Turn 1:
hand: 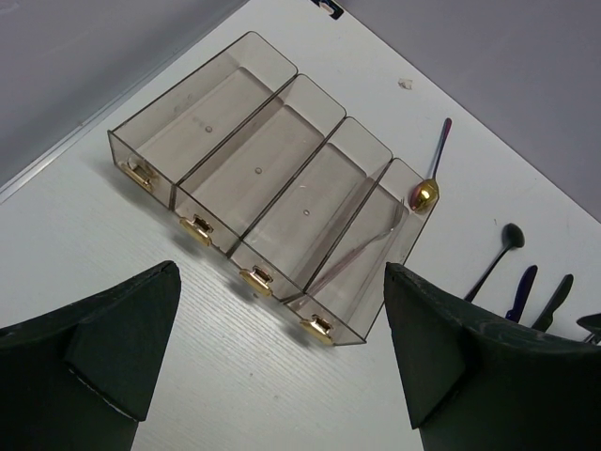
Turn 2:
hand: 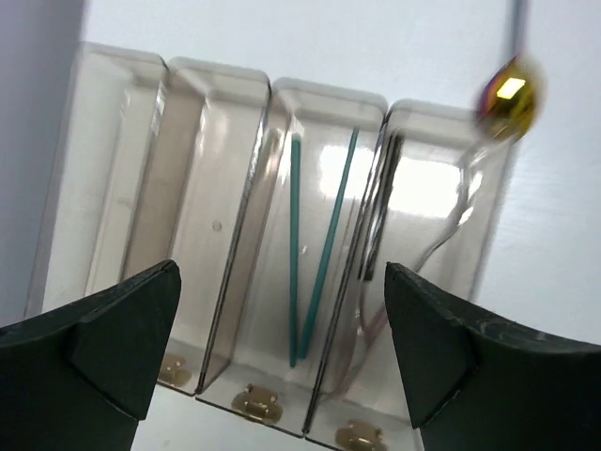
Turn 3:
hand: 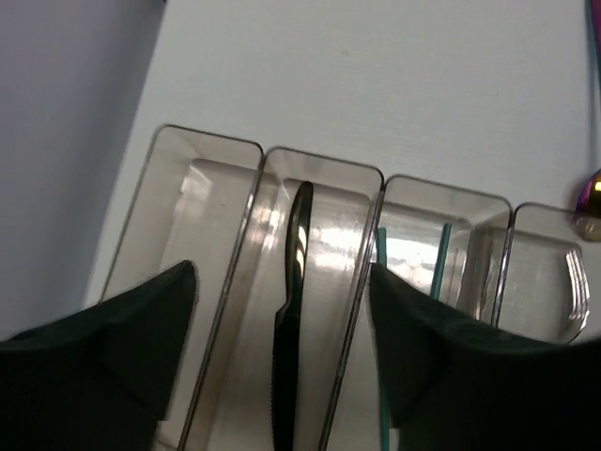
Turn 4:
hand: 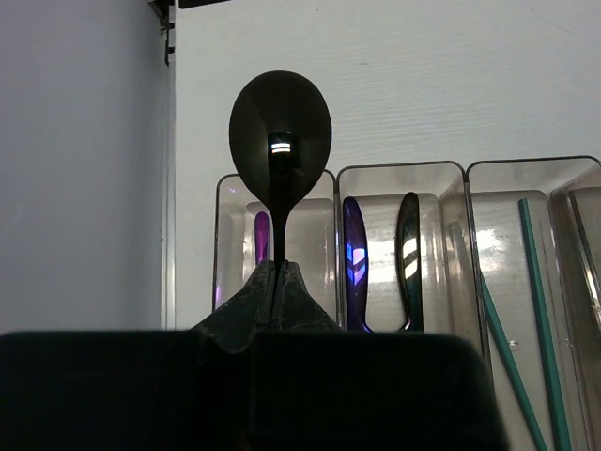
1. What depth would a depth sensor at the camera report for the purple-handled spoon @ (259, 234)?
Around 29.3 cm.
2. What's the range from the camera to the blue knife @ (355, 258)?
The camera is 27.8 cm from the blue knife @ (355, 258).
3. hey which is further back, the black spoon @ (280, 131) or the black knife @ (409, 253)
The black knife, it's more distant.
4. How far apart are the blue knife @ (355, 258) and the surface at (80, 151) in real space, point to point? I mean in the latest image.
I'd say 21.3 cm.
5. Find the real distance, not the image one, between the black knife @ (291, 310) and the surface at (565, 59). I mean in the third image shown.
Roughly 29.6 cm.
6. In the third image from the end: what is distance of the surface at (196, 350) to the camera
Its depth is about 31.8 cm.
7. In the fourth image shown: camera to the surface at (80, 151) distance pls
The depth is 25.8 cm.
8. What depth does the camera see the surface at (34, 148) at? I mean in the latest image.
I'd estimate 21.9 cm.
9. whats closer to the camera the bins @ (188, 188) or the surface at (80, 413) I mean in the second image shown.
That would be the surface at (80, 413).
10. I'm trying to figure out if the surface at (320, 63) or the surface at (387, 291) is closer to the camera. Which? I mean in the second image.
The surface at (387, 291) is closer.
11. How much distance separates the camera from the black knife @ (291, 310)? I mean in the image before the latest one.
Estimated at 27.8 cm.
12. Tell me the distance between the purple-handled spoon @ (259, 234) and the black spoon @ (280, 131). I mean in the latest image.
~16.5 cm
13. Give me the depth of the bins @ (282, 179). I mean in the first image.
It's 46.3 cm away.
